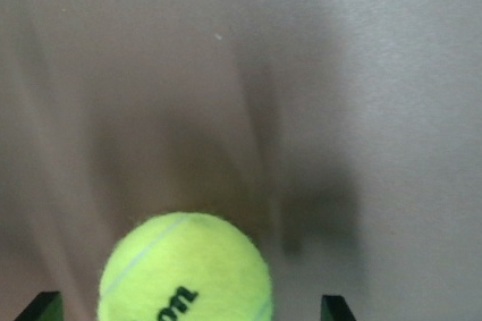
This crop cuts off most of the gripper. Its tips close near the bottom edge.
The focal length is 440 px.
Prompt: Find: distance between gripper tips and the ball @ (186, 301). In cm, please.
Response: 2.7 centimetres

